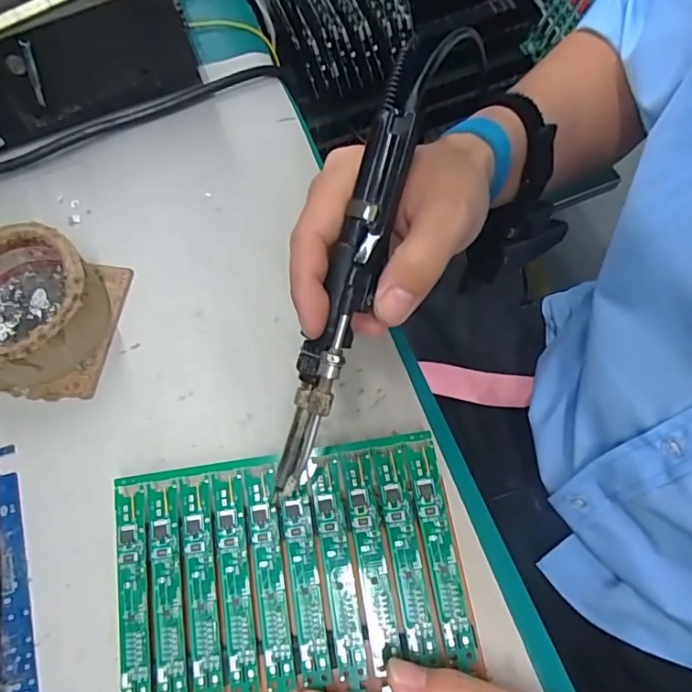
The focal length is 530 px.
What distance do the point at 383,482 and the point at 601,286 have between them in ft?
0.686

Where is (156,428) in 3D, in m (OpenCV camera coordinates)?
(-0.108, 0.047, 0.293)

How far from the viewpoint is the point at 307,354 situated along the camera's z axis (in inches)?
9.74

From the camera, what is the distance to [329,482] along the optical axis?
0.876ft

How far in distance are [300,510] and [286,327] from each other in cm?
11.1

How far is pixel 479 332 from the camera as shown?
0.534 meters

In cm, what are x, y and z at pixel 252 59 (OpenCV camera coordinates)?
(-7.0, -21.0, 40.2)

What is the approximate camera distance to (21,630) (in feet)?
0.824

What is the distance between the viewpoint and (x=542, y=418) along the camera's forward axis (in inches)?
16.76

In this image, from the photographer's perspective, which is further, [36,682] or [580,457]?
[580,457]

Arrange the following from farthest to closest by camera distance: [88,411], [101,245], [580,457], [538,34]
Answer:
[538,34], [580,457], [101,245], [88,411]

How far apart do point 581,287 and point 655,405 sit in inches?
8.90

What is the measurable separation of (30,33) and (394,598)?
37.6 centimetres

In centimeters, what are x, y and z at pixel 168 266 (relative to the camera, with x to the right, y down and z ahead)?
(-11.2, -5.0, 33.4)

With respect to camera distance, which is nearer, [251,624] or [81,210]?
[251,624]

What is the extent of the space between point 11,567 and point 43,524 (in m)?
0.025

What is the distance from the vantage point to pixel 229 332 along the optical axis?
0.316 m

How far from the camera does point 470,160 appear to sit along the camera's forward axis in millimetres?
277

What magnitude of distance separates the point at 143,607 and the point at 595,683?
1.314 ft

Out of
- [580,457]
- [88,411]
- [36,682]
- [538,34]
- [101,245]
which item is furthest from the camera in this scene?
[538,34]

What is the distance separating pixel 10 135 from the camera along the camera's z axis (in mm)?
357

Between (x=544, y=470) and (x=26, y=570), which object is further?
(x=544, y=470)

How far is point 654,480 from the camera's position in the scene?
1.138 feet
